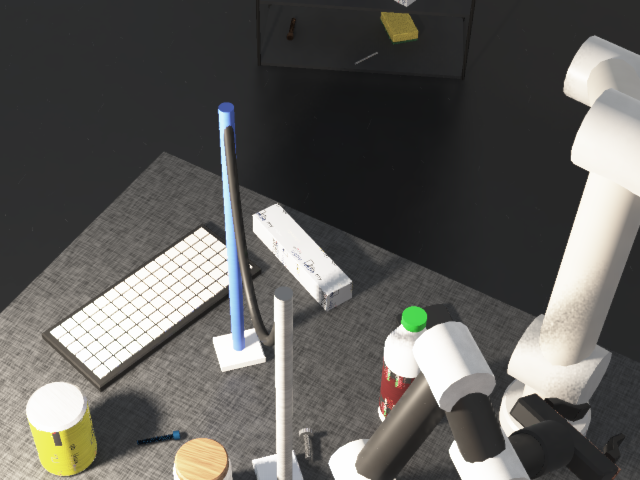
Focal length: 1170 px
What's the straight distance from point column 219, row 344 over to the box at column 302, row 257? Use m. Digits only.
0.18
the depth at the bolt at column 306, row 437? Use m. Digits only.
1.52
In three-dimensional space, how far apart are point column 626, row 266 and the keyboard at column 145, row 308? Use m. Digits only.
1.29
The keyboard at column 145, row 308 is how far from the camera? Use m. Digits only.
1.66
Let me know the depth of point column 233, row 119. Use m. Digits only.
1.30
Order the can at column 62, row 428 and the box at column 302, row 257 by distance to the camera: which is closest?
can
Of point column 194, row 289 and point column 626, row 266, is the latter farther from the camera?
yep
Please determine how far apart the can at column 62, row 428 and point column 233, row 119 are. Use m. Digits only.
0.44
